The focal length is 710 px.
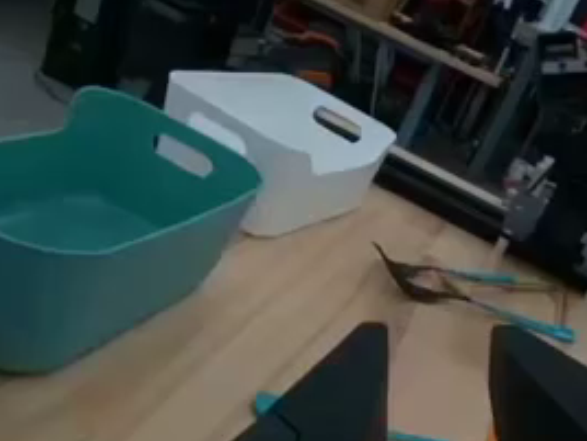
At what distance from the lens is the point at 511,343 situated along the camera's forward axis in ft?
0.31

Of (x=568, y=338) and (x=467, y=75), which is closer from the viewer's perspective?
(x=568, y=338)

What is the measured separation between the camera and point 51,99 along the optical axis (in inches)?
120.34

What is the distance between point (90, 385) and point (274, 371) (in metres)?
0.11

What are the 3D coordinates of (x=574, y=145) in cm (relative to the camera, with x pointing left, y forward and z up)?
(-28.1, 67.8, 7.4)

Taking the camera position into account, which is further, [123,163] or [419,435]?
[123,163]

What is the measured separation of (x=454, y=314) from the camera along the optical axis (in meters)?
0.57

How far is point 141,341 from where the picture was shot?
0.40 m

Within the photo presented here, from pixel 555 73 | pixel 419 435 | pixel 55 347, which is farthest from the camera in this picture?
pixel 555 73

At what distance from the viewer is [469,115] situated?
3413 mm

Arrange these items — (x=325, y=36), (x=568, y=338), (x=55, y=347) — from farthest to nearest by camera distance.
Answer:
(x=325, y=36)
(x=568, y=338)
(x=55, y=347)

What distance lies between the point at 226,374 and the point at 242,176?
13.3 cm

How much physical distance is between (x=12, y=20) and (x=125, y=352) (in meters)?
3.82

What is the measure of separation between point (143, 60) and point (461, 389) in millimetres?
2918

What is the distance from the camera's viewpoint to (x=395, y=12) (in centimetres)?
298.2

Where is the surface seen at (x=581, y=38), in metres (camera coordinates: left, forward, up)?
(-0.235, 0.556, 0.148)

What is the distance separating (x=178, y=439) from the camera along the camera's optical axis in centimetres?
34.6

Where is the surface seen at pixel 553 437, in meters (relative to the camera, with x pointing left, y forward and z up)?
(-0.029, 0.075, -0.024)

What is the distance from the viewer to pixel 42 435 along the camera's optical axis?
1.054 ft

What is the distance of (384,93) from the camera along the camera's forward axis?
11.466 feet

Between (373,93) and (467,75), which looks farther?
(373,93)

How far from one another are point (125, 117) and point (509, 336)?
1.417 feet

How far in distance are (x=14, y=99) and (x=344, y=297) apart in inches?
105.84
